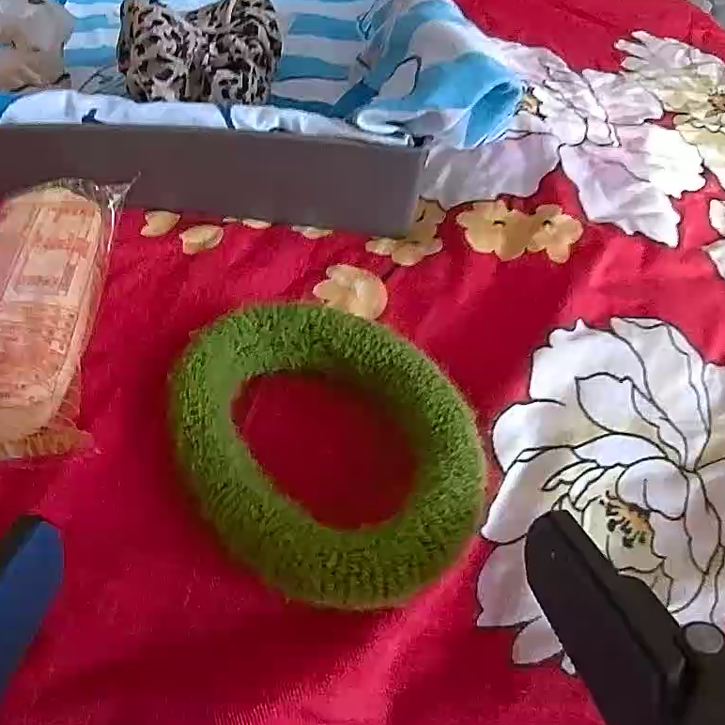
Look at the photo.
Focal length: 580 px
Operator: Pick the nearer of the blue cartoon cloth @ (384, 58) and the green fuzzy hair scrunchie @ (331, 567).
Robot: green fuzzy hair scrunchie
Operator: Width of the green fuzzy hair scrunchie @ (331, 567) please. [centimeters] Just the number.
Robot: 6.4
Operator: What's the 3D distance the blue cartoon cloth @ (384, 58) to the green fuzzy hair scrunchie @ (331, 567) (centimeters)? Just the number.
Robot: 17.0
